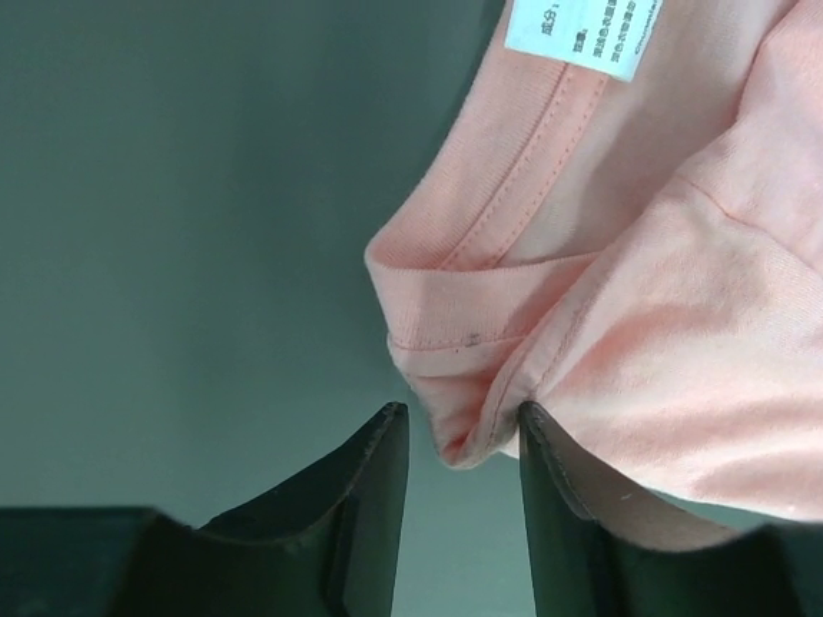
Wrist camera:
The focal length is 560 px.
Figure out whether the pink cloth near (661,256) lies left or right of the hand.
right

The white care label: left or right of the hand?
right

fingertips to the white care label, forward component along the gripper's pointing direction only (metres)? Roughly is fine. Digits only.
0.04

If the end effector travels 0.045 metres straight along where it's pointed, does it stop short of the pink cloth?
no

